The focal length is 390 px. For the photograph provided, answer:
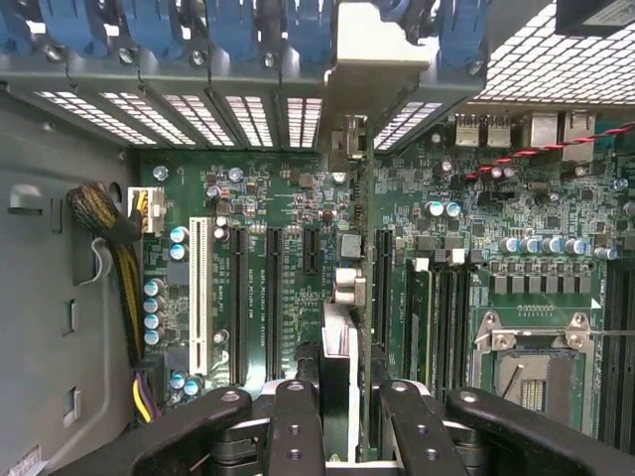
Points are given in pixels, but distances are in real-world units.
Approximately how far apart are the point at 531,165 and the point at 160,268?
22.3 cm

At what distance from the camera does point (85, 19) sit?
0.098 m

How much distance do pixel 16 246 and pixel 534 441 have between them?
16.2 cm

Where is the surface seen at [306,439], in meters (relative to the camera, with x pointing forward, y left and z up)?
(0.081, 0.002, -0.041)

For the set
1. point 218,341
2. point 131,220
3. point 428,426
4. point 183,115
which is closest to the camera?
point 428,426

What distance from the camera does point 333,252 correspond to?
0.226 meters

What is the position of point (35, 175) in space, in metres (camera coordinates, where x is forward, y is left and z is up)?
(0.140, 0.102, 0.025)

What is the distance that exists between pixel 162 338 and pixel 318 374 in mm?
134

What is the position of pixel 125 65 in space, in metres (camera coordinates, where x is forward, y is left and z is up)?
(0.111, 0.055, 0.051)

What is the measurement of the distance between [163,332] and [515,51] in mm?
215

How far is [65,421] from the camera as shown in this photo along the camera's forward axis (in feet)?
0.531

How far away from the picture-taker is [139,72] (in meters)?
0.111

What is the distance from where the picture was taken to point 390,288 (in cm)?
22.6

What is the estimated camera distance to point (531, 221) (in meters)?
0.232

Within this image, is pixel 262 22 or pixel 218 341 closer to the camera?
pixel 262 22

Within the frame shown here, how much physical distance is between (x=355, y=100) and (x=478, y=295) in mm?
159

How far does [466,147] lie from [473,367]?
5.08 inches

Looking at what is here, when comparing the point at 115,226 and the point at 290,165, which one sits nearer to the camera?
the point at 115,226

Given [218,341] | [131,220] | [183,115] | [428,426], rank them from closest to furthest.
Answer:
[428,426]
[183,115]
[131,220]
[218,341]

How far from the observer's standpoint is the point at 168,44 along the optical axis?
0.104m

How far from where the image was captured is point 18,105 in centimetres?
13.1

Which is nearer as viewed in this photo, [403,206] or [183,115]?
[183,115]

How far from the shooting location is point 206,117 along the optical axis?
153 mm
